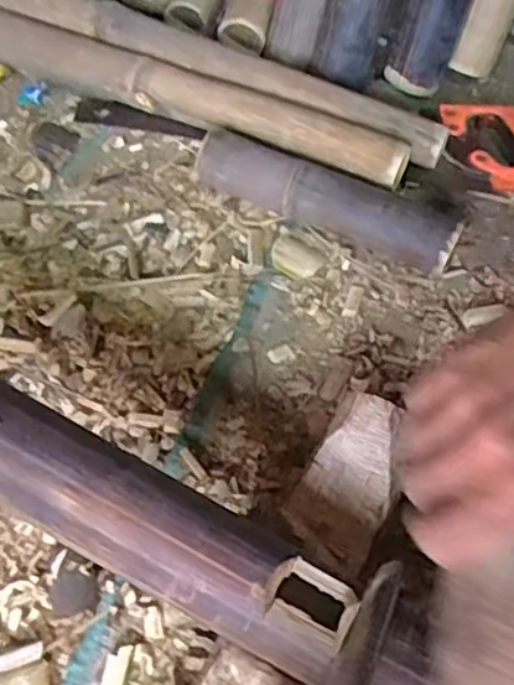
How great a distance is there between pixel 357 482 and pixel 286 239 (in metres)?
0.272

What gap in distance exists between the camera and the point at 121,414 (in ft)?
2.048

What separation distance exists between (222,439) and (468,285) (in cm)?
27.3

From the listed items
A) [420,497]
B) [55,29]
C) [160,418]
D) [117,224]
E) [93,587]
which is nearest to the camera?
[420,497]

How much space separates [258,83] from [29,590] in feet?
1.647

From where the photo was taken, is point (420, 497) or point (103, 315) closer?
point (420, 497)

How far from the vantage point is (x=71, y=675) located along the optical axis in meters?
0.519

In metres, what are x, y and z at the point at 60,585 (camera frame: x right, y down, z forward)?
(-0.134, 0.166, 0.542)

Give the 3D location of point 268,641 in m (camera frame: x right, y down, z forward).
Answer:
(0.008, 0.171, 0.444)

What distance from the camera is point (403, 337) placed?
656 millimetres

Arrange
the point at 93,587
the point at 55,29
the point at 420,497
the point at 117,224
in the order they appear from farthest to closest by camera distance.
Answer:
the point at 55,29, the point at 117,224, the point at 93,587, the point at 420,497

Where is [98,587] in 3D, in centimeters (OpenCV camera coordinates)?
(-10.8, 16.7, 53.7)

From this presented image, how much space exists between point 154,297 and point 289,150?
0.648 feet

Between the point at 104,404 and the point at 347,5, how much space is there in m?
0.468

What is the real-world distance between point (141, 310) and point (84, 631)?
0.876ft

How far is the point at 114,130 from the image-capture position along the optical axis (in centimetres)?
79.3

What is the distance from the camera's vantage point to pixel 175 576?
45.1cm

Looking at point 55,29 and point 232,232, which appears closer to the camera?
point 232,232

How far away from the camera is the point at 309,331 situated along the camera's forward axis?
66.6cm

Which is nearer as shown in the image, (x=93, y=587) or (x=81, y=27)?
(x=93, y=587)

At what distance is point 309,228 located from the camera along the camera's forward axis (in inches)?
28.23

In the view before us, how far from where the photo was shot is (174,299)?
0.683 metres

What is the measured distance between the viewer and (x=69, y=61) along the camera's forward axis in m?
0.794
